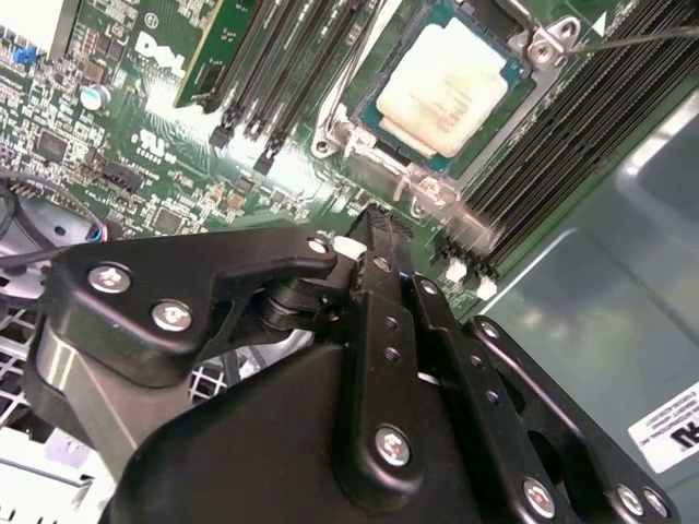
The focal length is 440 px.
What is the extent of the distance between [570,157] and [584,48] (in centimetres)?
4.5

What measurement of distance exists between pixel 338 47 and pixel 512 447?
155mm

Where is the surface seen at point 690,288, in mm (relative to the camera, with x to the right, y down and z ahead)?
(118, 10, 147)

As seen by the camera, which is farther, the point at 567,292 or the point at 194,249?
the point at 567,292

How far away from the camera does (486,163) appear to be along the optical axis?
0.647ft

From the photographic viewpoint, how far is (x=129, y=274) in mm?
72

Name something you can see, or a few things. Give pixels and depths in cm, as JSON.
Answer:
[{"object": "cpu cover", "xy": [356, 143], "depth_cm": 18.8}, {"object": "motherboard", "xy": [165, 132], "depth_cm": 19.0}]

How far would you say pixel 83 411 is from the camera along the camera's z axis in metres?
0.07

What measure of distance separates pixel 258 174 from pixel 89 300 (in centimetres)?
14.5

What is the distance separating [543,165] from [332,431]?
0.566ft

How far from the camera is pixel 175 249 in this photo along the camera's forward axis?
0.08m

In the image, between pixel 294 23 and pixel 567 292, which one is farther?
pixel 567 292

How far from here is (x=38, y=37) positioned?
6.41 inches

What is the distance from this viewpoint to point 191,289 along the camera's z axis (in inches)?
3.01

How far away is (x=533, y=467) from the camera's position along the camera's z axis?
71 mm

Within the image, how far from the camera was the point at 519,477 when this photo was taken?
2.63 inches

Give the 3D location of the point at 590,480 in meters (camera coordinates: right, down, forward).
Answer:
(0.047, 0.043, 0.083)

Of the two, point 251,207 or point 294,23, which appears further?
point 251,207
